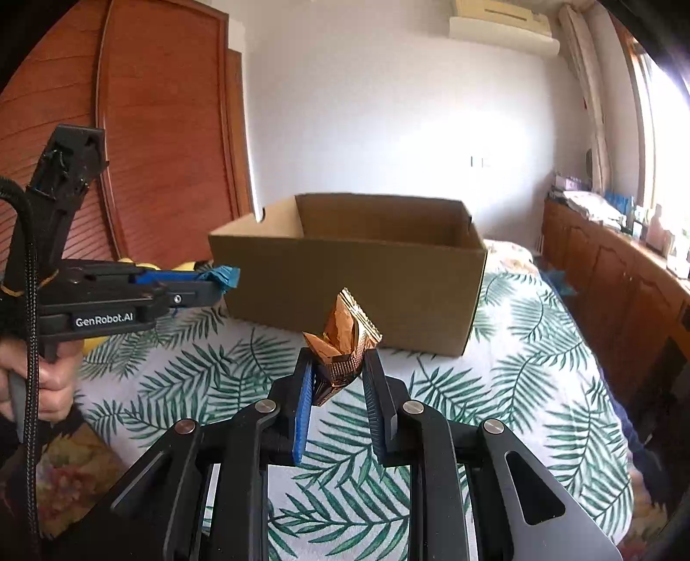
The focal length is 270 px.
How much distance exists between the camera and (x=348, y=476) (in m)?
0.155

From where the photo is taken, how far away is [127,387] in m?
0.213

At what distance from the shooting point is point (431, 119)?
162.9 cm

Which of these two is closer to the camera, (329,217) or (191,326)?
(191,326)

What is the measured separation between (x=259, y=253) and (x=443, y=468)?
25.7cm

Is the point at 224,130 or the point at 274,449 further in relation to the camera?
the point at 224,130

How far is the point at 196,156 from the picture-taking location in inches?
37.04

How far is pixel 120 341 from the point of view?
0.284 metres

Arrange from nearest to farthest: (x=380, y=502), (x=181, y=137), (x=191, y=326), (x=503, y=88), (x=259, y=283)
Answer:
(x=380, y=502) → (x=259, y=283) → (x=191, y=326) → (x=181, y=137) → (x=503, y=88)

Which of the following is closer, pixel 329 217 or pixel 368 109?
pixel 329 217

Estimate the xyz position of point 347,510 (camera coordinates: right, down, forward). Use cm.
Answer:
(0.3, 15.4, 13.0)

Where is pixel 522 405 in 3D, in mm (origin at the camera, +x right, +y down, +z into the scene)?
(166, 114, 188)

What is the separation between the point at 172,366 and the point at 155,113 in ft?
3.219

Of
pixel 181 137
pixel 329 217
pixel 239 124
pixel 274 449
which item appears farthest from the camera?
pixel 239 124

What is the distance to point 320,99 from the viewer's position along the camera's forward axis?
174.7 centimetres

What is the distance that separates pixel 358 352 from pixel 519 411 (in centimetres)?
19.2

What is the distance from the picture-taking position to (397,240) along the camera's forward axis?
449 millimetres

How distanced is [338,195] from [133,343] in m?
0.408

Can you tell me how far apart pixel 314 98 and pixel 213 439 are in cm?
225.7

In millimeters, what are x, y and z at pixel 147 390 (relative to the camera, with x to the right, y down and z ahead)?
(-216, 119, 215)

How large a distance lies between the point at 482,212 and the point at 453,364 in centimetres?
196.4

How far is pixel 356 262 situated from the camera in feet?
0.781

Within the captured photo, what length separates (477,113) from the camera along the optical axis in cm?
150.2
